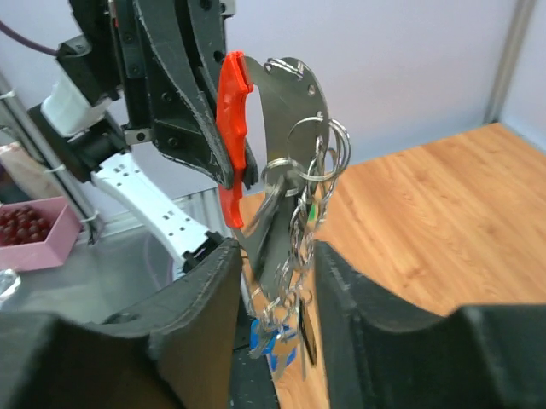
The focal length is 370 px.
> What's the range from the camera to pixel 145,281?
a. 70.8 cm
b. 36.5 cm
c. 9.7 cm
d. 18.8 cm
a. 70.8 cm
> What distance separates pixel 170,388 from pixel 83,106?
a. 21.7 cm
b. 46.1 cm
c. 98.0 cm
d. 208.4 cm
b. 46.1 cm
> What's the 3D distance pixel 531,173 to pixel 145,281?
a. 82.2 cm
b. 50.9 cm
a. 82.2 cm
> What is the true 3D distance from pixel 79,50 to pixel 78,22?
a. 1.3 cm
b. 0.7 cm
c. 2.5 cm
c. 2.5 cm
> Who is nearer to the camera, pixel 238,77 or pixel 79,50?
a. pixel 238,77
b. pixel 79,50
a. pixel 238,77
